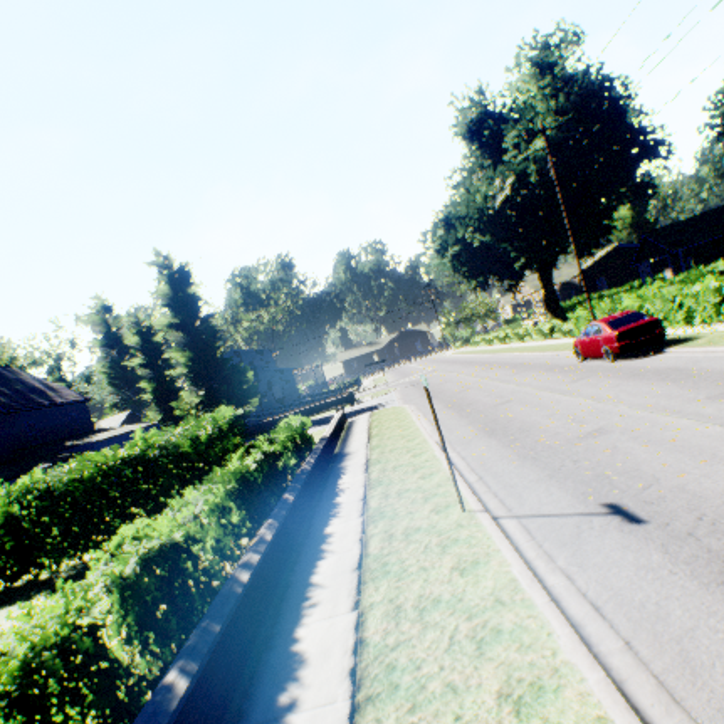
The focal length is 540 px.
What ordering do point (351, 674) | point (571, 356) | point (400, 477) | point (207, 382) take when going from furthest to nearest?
point (207, 382) > point (571, 356) > point (400, 477) > point (351, 674)

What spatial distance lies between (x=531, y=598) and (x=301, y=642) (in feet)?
8.75

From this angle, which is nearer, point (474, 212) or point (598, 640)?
point (598, 640)

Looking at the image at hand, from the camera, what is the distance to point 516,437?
13.7m

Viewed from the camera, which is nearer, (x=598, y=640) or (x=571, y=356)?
(x=598, y=640)

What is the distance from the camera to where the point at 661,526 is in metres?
6.54

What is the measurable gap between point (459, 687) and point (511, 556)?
8.31 ft

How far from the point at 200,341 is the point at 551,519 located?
37550 millimetres

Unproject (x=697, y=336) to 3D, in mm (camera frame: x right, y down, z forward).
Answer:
(11973, -748, 20273)

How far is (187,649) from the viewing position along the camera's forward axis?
4939 mm

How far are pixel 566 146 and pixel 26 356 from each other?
46075 mm

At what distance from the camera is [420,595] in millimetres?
6279

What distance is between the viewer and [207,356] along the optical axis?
41046mm

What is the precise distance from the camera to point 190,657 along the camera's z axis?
4783mm

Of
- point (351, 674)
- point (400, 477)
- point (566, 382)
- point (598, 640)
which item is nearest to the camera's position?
point (598, 640)

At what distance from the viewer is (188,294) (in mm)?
42261

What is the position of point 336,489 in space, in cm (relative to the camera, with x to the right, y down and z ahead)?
(-66, 333, 1352)

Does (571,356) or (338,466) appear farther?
(571,356)

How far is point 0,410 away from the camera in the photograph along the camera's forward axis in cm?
3100

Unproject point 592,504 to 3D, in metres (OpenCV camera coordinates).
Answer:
(3.35, 2.12, 7.86)

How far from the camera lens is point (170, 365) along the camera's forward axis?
197 ft

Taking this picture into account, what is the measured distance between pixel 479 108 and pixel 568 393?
138 ft

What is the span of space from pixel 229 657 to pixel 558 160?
46.5m
